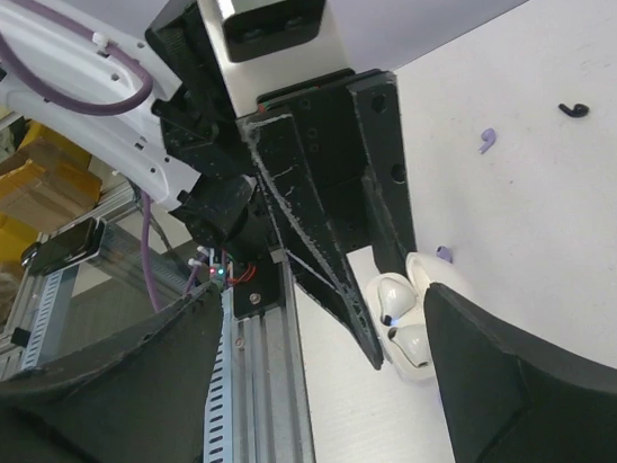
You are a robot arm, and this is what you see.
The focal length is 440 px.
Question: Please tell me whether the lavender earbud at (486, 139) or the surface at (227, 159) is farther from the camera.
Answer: The lavender earbud at (486, 139) is farther.

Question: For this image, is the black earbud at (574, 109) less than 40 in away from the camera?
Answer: yes

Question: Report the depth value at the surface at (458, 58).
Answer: It's roughly 612 mm from the lens.

